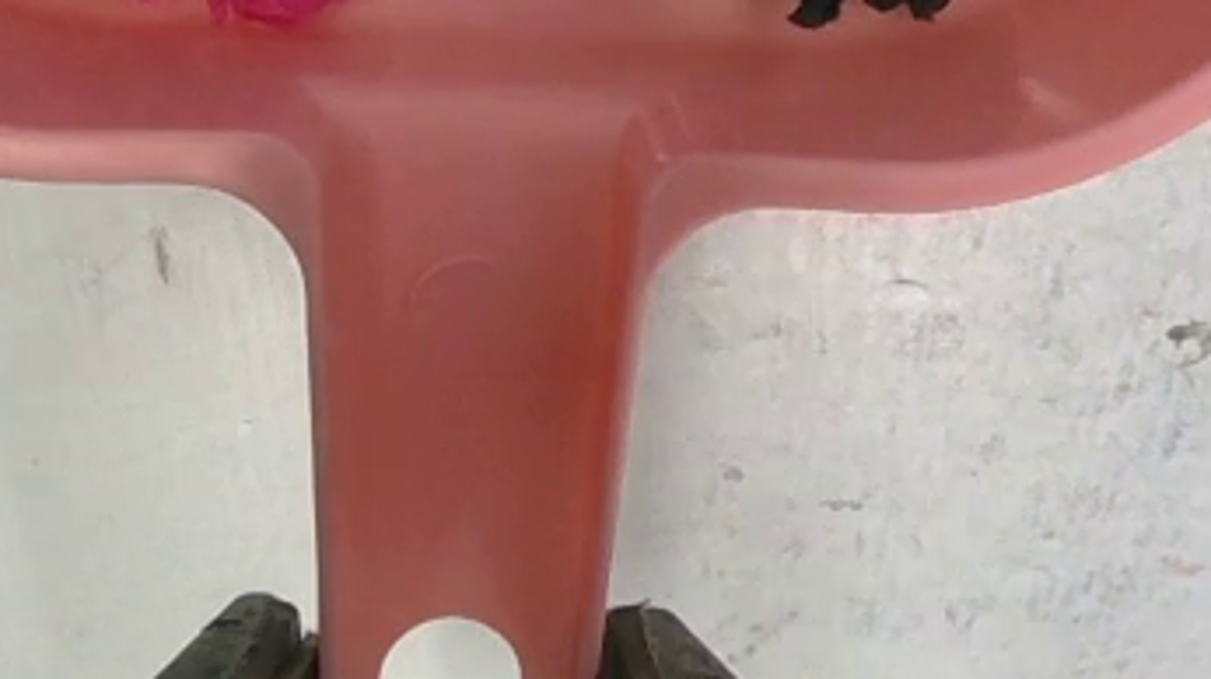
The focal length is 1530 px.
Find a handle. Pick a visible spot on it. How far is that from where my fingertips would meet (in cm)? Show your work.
Where the fingertips would meet: at (448, 625), depth ~ 14.9 cm
Handle: at (474, 222), depth ~ 12.0 cm
Forward = object depth - fingertip depth = 12.0 - 14.9 = -2.9 cm
Right of the fingertips ~ 0.3 cm
Down from the fingertips ~ -3.5 cm
Total distance = sqrt(forward**2 + right**2 + down**2) = sqrt((-2.9)**2 + 0.3**2 + (-3.5)**2) = 4.6 cm
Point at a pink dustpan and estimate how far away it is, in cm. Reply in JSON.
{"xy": [558, 99], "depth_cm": 12.0}
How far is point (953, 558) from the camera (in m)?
0.200
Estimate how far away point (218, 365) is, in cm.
18.6
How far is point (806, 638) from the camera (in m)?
0.209
